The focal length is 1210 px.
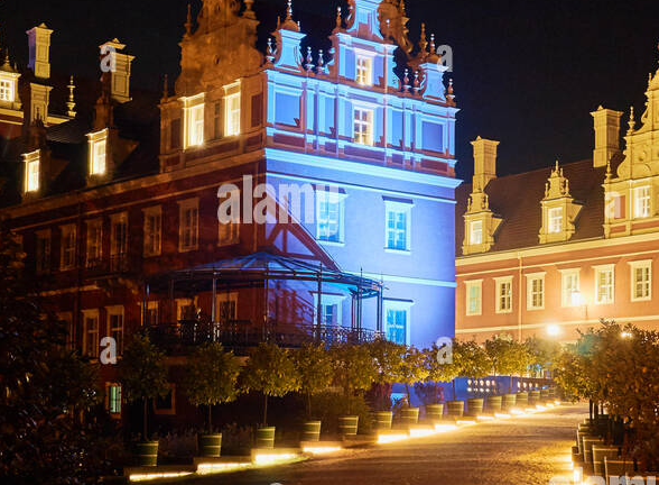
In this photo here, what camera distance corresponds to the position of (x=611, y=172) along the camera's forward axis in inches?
2381

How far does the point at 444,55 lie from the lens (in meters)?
46.3

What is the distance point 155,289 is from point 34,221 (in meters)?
13.6

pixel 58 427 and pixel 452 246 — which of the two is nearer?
pixel 58 427

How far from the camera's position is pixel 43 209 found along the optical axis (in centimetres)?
5393

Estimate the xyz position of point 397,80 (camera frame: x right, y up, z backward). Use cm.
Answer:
(252, 605, -4533)

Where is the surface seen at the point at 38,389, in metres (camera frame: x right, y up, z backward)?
(-3.39, -1.70, -13.91)

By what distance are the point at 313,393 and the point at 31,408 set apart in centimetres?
1701

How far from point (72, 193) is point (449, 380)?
19674 mm

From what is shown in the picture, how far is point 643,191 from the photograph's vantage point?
58233 millimetres

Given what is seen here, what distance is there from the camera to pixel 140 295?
46.6 metres

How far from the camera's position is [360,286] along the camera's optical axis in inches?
1544

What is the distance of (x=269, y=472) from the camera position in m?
22.9

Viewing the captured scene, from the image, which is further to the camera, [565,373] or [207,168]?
[207,168]

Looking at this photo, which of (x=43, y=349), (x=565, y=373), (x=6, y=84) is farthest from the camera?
(x=6, y=84)

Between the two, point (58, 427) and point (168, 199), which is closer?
point (58, 427)

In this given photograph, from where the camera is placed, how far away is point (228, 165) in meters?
42.6

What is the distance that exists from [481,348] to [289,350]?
51.9 feet

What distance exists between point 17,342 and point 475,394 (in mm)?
32178

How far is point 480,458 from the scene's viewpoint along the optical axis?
78.7 feet

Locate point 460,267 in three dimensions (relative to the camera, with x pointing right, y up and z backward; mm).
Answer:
(7442, -1448, -69370)

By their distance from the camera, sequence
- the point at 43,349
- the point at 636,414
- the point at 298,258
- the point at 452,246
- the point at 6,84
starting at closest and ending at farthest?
the point at 43,349, the point at 636,414, the point at 298,258, the point at 452,246, the point at 6,84

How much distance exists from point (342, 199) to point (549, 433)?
14945 millimetres
